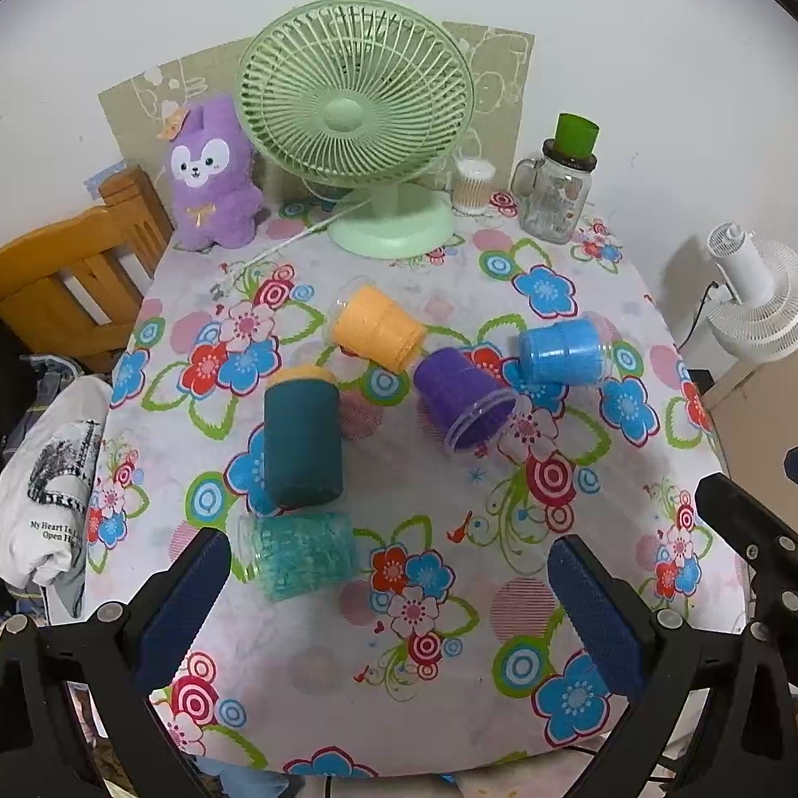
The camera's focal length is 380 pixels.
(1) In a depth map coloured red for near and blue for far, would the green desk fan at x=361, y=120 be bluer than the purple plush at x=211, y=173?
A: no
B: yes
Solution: A
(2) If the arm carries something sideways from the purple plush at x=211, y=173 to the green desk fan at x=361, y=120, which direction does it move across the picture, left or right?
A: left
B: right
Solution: B
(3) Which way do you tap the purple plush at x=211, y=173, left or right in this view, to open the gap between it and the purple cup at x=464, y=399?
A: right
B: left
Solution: B
